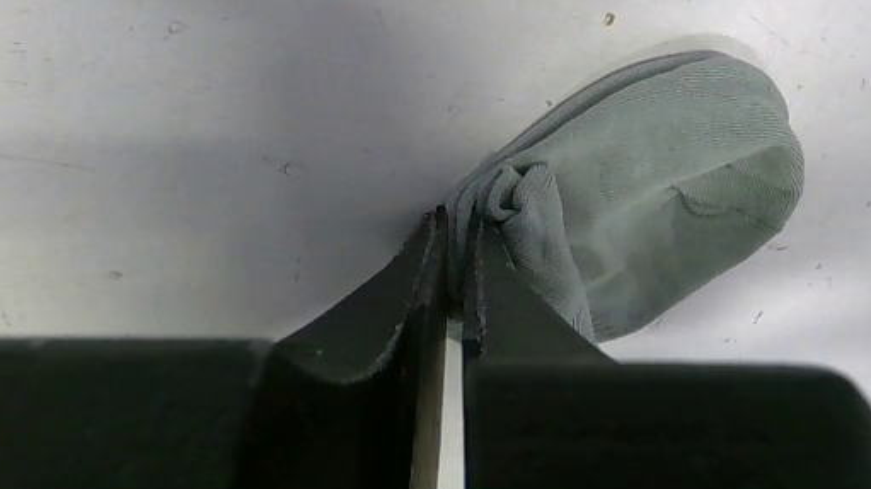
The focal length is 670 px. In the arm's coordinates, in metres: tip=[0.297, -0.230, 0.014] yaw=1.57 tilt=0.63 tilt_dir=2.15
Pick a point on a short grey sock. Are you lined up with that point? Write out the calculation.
Short grey sock: at (670, 172)
Where the gripper would land if it went straight down: (449, 216)
Error right in the image: about 0.051 m
Error up in the image: about 0.005 m
Image right, in the arm's axes = (cos(yaw), sin(yaw)) = (cos(1.57), sin(1.57)) = (0.001, 1.000)
Image up, in the arm's axes = (-sin(yaw), cos(yaw)) = (-1.000, 0.001)
Move = error right * image right + error up * image up = 0.051 * (0.001, 1.000) + 0.005 * (-1.000, 0.001) = (-0.005, 0.051) m
Goal = tip + move = (0.297, -0.230) + (-0.005, 0.051) = (0.292, -0.179) m
Distance to move = sqrt((-0.005)^2 + 0.051^2) = 0.051 m
Lined up (within 0.02 m)? 0.051 >= 0.02, so no
